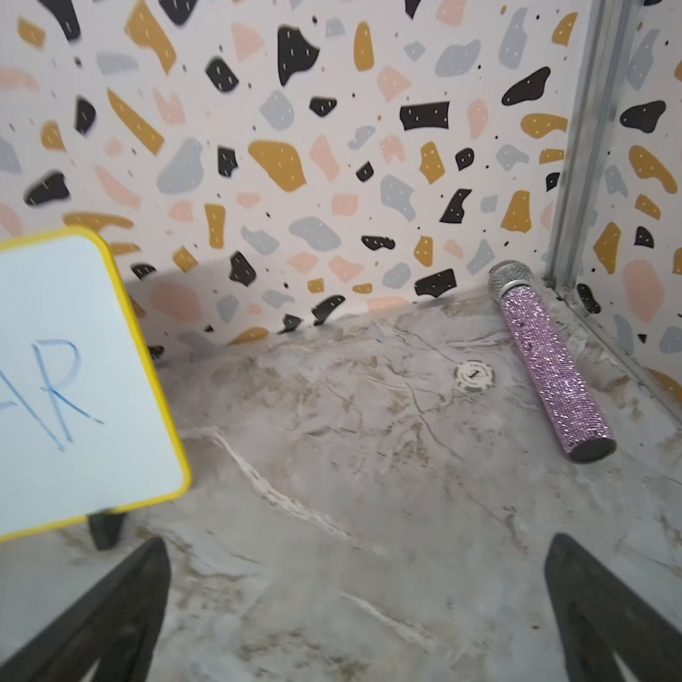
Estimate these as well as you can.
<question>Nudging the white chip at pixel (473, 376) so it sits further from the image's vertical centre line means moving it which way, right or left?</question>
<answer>right</answer>
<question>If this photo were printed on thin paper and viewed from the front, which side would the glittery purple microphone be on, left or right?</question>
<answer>right</answer>
